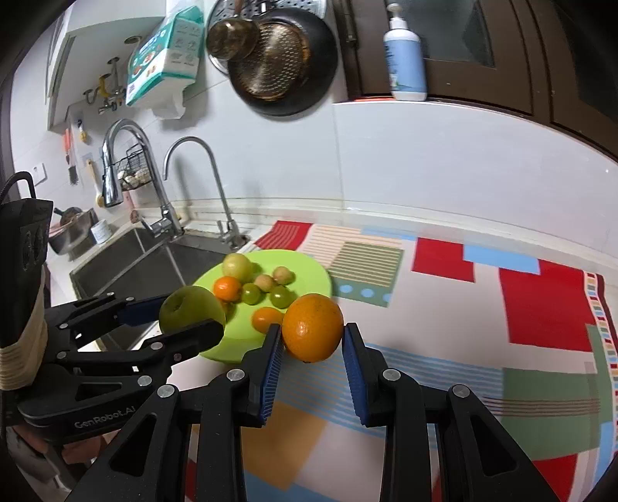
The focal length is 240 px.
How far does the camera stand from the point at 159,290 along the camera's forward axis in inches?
16.89

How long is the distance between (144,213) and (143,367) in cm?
108.7

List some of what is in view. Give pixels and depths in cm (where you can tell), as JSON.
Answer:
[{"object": "soap bottle", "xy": [406, 54]}, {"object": "pan", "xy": [278, 58]}, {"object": "apple", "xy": [191, 311], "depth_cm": 13.9}, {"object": "plate", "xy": [313, 270], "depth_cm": 34.8}]

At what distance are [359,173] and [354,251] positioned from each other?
0.141 m

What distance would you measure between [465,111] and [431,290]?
0.928 feet

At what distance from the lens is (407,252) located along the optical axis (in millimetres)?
377

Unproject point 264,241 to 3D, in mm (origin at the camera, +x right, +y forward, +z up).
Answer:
(-94, 461, 48)

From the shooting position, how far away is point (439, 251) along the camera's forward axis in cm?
36.0

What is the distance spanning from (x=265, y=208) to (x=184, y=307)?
0.425m

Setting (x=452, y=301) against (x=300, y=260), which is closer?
(x=452, y=301)

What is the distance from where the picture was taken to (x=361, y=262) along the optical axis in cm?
37.8

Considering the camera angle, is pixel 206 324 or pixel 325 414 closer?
pixel 206 324

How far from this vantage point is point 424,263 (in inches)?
13.84

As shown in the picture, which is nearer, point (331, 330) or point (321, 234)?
point (331, 330)

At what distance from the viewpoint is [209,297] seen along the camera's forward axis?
15.4 centimetres

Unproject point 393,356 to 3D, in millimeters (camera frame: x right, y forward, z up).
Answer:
(87, 234, -99)

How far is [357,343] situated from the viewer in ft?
0.321

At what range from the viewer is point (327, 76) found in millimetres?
298
